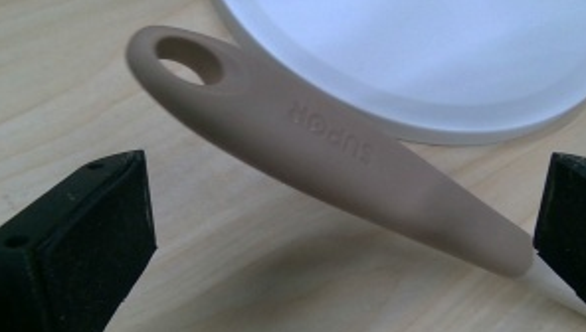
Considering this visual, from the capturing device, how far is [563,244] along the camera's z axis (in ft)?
0.28

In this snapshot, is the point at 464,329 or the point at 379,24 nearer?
the point at 464,329

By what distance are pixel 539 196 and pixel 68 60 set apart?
0.630 ft

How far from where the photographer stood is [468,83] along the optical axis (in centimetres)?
17.3

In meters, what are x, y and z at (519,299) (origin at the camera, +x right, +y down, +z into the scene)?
(0.083, 0.049, 0.152)

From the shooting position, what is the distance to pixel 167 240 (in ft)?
0.48

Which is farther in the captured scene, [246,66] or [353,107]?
[353,107]

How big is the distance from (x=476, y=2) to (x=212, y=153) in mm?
134

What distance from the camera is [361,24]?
17.7 cm

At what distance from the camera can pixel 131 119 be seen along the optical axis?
161mm

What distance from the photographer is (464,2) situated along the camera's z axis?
0.19m

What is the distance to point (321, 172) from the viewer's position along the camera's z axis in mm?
95

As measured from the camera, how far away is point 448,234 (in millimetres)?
110

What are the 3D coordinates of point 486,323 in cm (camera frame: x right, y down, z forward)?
(6.8, 5.6, 14.8)

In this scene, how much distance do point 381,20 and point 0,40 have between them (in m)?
0.15

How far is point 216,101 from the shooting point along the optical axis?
88 mm

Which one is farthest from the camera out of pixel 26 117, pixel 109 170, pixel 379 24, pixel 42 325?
pixel 379 24

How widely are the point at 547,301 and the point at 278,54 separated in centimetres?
13.7

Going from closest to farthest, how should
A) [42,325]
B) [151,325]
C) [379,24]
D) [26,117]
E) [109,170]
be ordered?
[42,325]
[109,170]
[151,325]
[26,117]
[379,24]

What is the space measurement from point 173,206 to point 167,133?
0.03 m

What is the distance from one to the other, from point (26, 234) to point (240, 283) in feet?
0.28

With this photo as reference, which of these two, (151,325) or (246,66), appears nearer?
(246,66)

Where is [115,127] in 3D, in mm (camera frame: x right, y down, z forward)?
(-64, -14, 159)
